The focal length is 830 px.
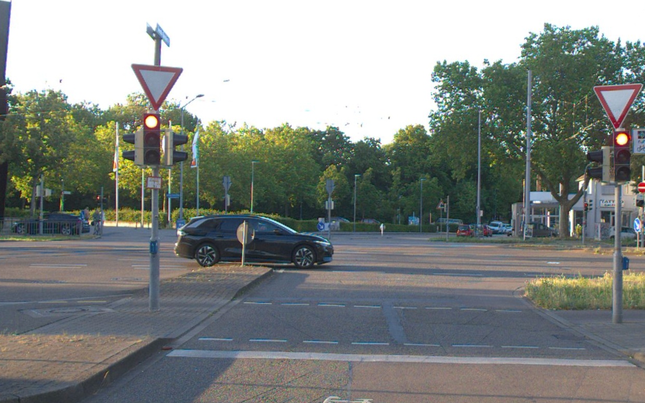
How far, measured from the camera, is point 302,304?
624 inches

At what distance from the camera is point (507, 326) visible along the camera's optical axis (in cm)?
1343

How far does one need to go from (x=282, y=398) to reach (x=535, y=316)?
27.5 feet

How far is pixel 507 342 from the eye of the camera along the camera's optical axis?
1145cm

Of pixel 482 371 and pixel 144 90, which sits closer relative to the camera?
pixel 482 371

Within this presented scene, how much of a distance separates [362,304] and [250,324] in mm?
3728

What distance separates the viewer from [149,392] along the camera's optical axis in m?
7.70

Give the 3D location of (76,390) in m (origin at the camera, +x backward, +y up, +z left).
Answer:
(-7.32, -1.54, 2.09)

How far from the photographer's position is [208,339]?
37.0ft

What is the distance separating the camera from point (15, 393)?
7.13 meters

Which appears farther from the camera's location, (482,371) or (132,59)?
(132,59)

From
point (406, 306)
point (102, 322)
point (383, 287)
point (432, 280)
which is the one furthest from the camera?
point (432, 280)

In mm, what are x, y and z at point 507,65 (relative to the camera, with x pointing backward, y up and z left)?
(-75921, 11961, -16963)

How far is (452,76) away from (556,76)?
8.27m

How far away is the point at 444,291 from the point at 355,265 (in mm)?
8482

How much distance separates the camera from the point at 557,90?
62.8 metres

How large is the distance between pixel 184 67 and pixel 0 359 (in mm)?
6750

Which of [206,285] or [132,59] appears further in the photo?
[206,285]

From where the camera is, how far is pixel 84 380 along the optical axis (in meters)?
7.61

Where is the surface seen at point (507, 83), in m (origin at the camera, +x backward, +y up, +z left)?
(-66.60, 9.09, -14.94)

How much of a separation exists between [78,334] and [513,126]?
54806mm

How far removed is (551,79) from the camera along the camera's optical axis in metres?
62.3

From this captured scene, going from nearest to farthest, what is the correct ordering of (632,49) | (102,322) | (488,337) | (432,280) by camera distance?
(488,337)
(102,322)
(432,280)
(632,49)
